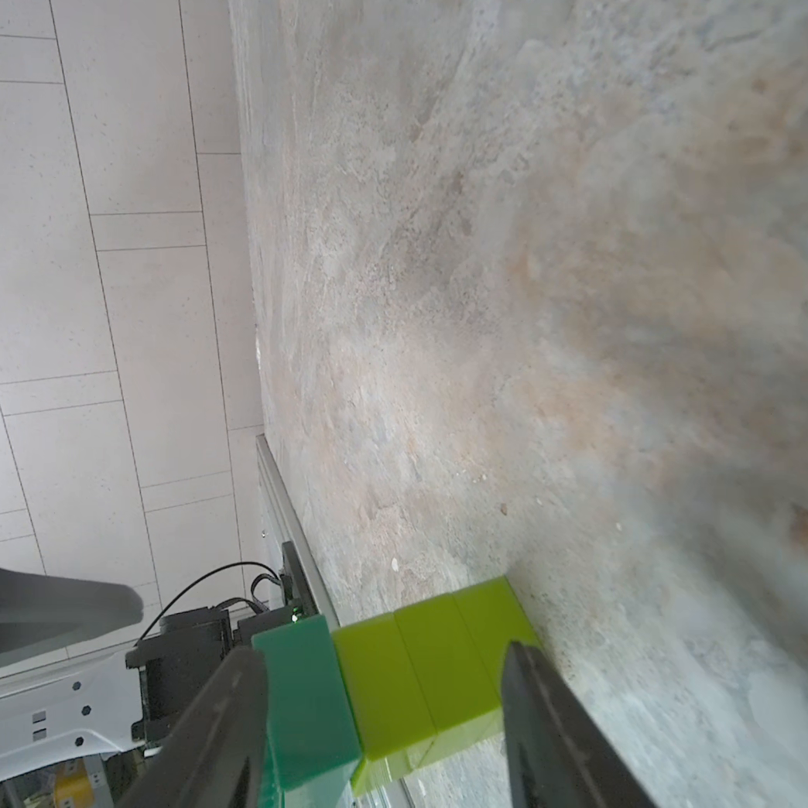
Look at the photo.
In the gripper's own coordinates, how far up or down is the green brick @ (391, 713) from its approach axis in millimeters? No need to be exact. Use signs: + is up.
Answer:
-48
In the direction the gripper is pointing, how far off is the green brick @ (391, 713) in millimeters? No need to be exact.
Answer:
22
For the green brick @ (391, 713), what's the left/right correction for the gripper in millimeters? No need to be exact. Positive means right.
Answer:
+2
